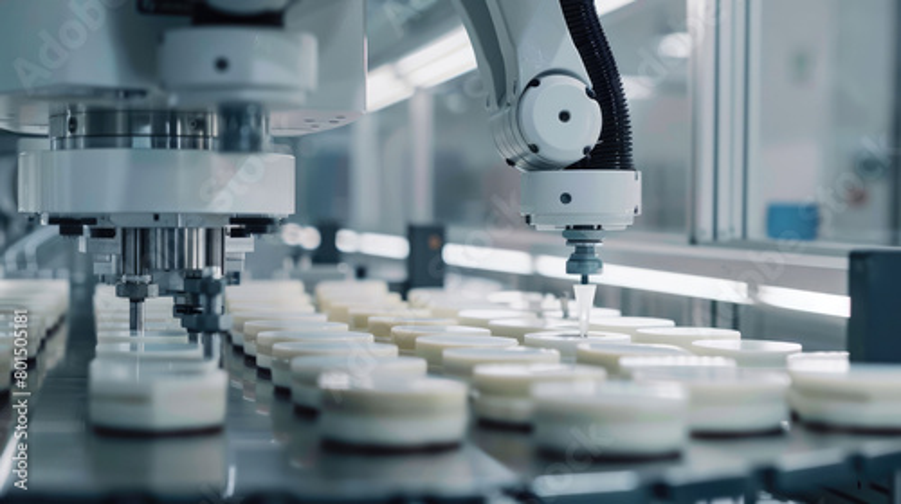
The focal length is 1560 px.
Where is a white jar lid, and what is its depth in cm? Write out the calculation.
Position in the image: (611, 400)
Edges: (532, 398), (687, 404)
Size in the image = sqrt((687 - 532)^2 + (404 - 398)^2) = 155 px
True size ≈ 7.9 cm
Distance = focal length * true size / size in the image = 1560 * 7.9 / 155 = 79.5 cm
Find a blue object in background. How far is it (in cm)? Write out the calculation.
Position in the image: (791, 220)
Edges: (766, 222), (819, 220)
Size in the image = sqrt((819 - 766)^2 + (222 - 220)^2) = 53 px
True size ≈ 10.6 cm
Distance = focal length * true size / size in the image = 1560 * 10.6 / 53 = 312.0 cm
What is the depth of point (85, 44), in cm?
90.3
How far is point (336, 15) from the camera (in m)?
0.96
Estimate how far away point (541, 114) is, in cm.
99.9
